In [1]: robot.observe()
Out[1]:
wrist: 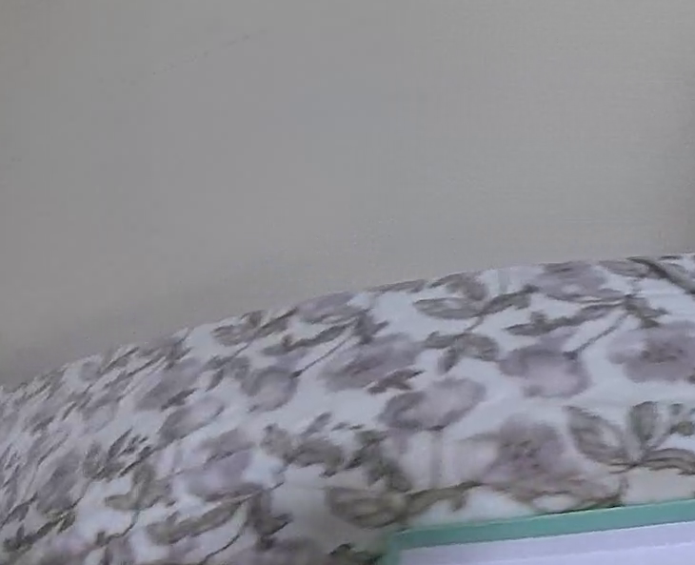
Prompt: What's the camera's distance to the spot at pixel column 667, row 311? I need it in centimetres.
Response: 37.6 cm

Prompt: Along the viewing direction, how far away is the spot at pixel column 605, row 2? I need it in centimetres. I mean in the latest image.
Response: 39.5 cm

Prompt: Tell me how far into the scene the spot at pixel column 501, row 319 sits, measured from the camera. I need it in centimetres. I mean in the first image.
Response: 42.8 cm

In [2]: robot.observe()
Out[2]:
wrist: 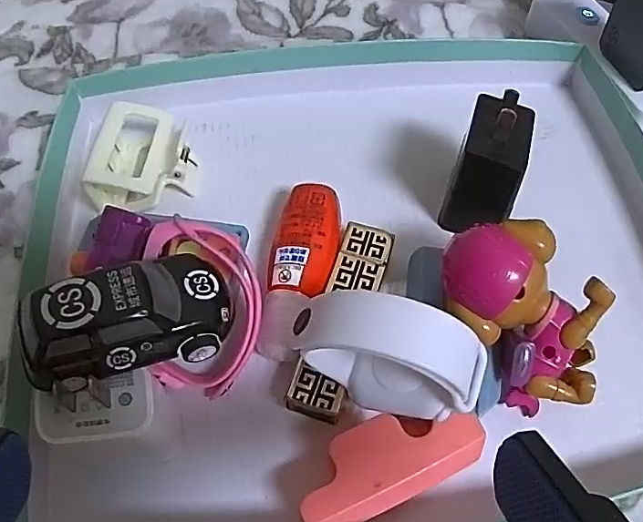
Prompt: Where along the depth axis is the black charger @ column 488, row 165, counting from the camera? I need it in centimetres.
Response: 21.3 cm

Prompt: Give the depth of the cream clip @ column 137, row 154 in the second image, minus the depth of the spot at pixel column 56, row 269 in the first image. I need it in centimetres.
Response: -41.6 cm

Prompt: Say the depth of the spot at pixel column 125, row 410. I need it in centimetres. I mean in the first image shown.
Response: 53.7 cm

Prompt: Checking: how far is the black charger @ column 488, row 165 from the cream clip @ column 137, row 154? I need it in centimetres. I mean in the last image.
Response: 15.4 cm

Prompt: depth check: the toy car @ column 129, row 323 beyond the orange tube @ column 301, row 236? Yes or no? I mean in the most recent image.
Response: No

